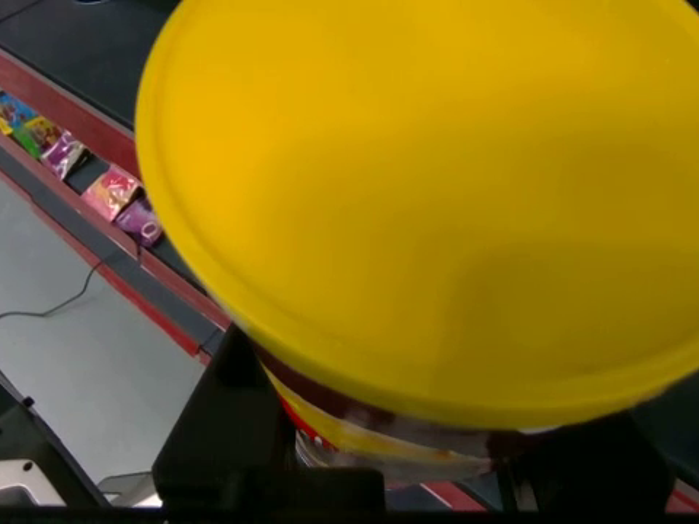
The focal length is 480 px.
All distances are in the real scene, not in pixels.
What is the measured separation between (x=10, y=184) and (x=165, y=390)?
0.912 m

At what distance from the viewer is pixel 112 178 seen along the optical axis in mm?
941

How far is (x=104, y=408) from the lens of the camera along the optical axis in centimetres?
122.8

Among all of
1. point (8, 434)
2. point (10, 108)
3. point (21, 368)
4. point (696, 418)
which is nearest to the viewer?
point (696, 418)

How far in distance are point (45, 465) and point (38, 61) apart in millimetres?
396

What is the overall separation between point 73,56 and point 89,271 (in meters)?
1.066

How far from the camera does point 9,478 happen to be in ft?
1.256

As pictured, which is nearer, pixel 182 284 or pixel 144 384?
pixel 182 284

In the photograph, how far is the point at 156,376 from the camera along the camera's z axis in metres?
1.242

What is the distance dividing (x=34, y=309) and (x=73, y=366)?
23.6 cm

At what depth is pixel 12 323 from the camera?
53.95 inches

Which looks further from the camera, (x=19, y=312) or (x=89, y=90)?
(x=19, y=312)

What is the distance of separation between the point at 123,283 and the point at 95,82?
0.947 meters

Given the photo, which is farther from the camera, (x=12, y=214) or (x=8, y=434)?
(x=12, y=214)

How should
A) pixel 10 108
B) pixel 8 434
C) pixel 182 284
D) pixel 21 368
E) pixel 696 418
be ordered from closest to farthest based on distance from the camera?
1. pixel 696 418
2. pixel 8 434
3. pixel 182 284
4. pixel 10 108
5. pixel 21 368

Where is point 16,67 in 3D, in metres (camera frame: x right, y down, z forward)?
(-0.350, -0.205, 0.501)

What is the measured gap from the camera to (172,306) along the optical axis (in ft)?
4.074

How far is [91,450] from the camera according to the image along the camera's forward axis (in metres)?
1.185

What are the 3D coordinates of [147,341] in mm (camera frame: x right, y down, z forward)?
(-544, 215, 1290)

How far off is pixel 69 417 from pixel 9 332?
342 mm

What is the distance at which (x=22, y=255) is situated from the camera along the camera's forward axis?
1.453 meters

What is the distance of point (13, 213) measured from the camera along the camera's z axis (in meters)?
1.519

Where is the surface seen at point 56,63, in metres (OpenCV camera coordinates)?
(-0.302, -0.205, 0.490)
